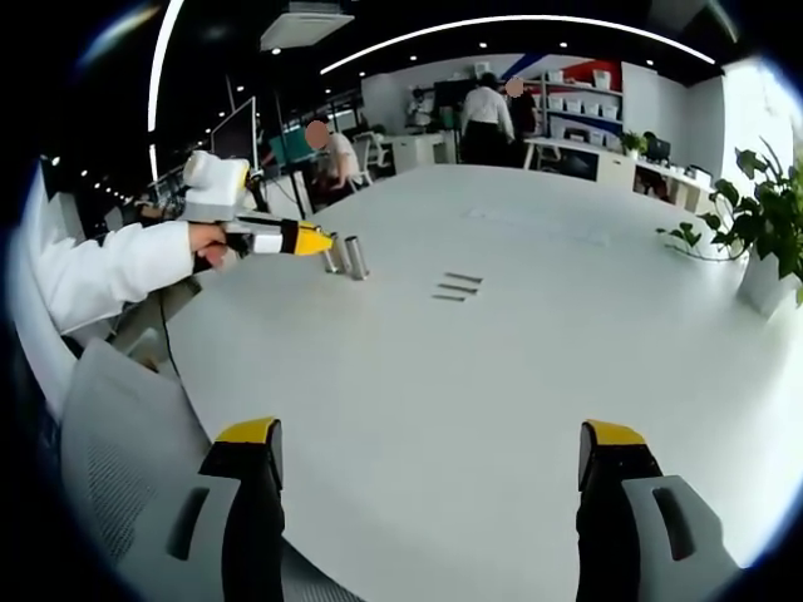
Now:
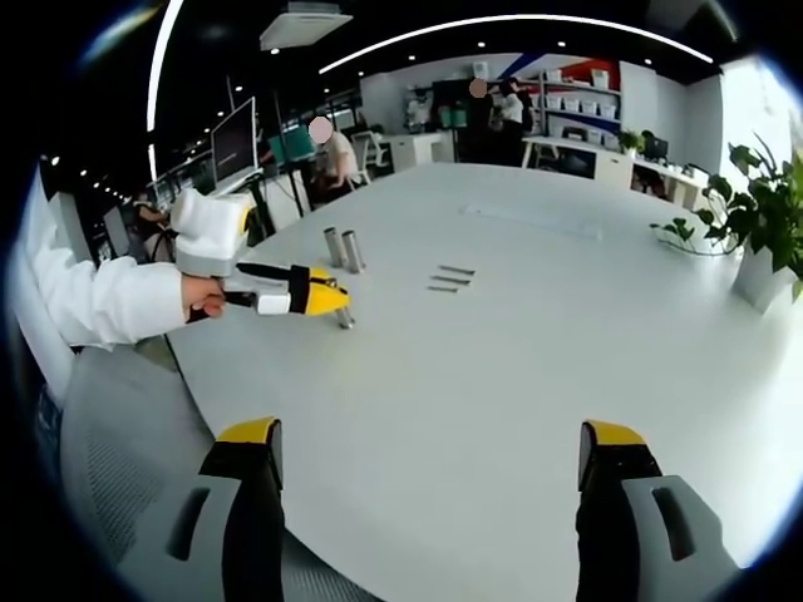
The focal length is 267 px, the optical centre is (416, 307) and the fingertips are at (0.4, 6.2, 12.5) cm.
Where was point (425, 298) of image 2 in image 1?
[431, 306]
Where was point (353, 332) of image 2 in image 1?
[356, 338]
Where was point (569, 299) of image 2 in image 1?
[576, 307]
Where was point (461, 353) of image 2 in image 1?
[469, 364]
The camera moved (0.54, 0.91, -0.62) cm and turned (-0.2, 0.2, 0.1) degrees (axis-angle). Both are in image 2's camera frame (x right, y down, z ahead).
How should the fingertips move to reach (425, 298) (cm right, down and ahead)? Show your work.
In image 1: (431, 306)
Lens distortion: small
With the camera's turn undone = (431, 306) rotated by (0.2, -0.2, -0.1) degrees = (430, 305)
Disparity in y = 305 - 298 = 7 px, too small to triangulate
Depth ≈ 32.8 cm
Right of the camera = (x - centre x) * depth / focal length = (425 - 416) * 32.8 / 267 = 1.1 cm
Down from the camera = (y - centre y) * depth / focal length = (298 - 307) * 32.8 / 267 = -1.1 cm
From the fingertips = (right, down, depth) - fingertips = (1.1, -1.1, 32.8) - (0.4, 6.2, 12.5) = (0.7, -7.3, 20.3) cm
Is that point where the fingertips would close? no
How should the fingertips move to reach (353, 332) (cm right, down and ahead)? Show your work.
In image 1: (356, 338)
Lens distortion: small
With the camera's turn undone = (356, 338) rotated by (0.2, -0.2, -0.1) degrees = (355, 337)
Disparity in y = 337 - 332 = 5 px, too small to triangulate
Depth ≈ 29.6 cm
Right of the camera ≈ -7.2 cm
Down from the camera ≈ 2.9 cm
From the fingertips = (right, down, depth) - fingertips = (-7.2, 2.9, 29.6) - (0.4, 6.2, 12.5) = (-7.6, -3.3, 17.1) cm
Is that point where the fingertips would close? no
